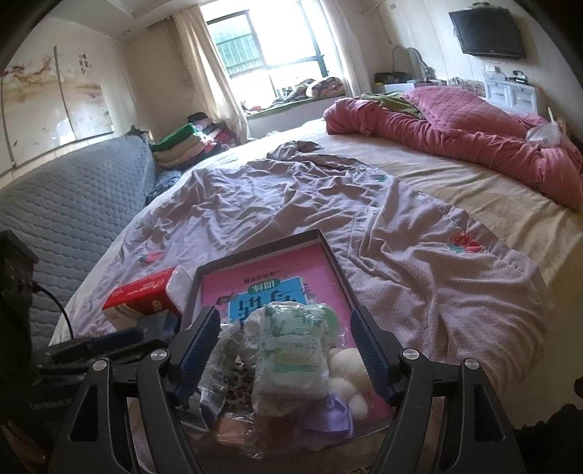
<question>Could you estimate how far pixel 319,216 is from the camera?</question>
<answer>Around 18.0 in</answer>
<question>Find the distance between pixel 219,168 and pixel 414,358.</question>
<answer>Around 37.8 in</answer>
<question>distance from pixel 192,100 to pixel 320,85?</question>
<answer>Around 66.6 in</answer>
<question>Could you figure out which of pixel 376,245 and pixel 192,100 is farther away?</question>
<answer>Pixel 192,100</answer>
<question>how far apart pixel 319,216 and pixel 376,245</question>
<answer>Around 6.3 in</answer>
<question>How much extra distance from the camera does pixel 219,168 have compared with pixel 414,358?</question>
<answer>Around 32.0 in</answer>
